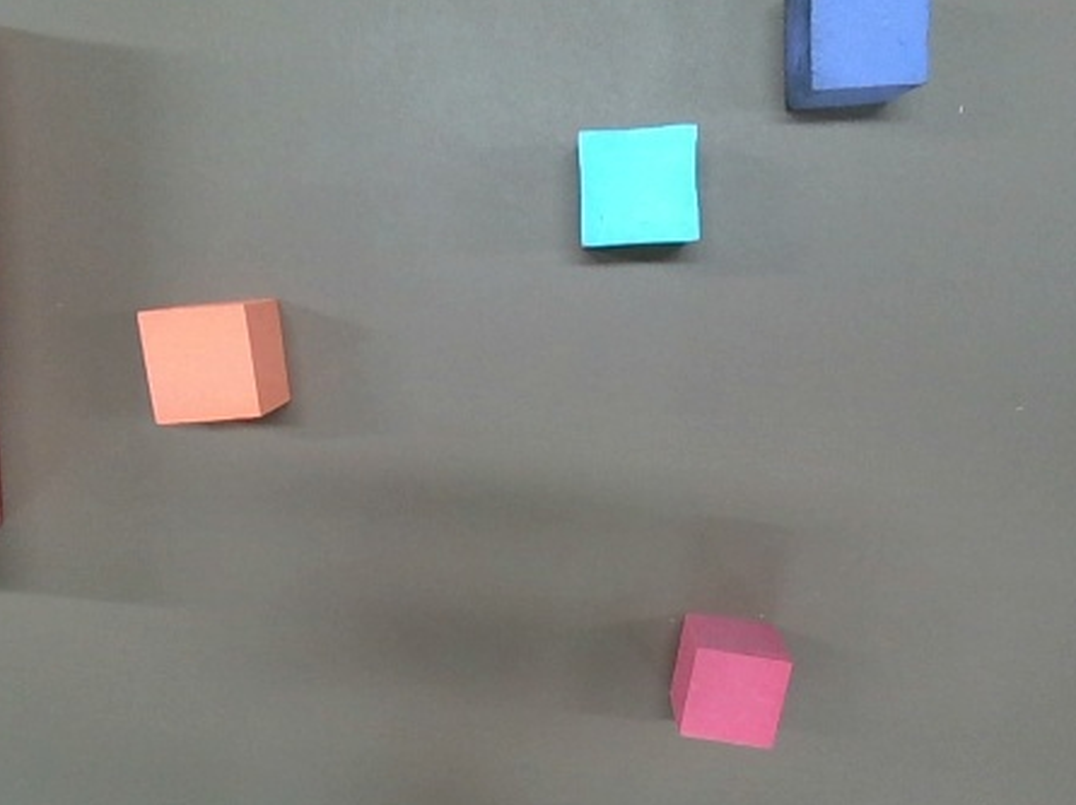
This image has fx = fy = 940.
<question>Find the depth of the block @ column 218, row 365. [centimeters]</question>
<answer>Seen from the camera, the block @ column 218, row 365 lies at a depth of 50.8 centimeters.</answer>
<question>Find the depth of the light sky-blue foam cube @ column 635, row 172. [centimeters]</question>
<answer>Seen from the camera, the light sky-blue foam cube @ column 635, row 172 lies at a depth of 48.3 centimeters.</answer>
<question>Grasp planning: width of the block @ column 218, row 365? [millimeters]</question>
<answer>The real width of the block @ column 218, row 365 is roughly 77 millimeters.</answer>
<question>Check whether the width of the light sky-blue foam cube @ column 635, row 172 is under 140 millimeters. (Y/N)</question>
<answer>Y</answer>
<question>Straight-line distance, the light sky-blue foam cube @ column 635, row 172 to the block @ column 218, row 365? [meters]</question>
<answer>The Euclidean distance from the light sky-blue foam cube @ column 635, row 172 to the block @ column 218, row 365 measures 0.246 meters.</answer>
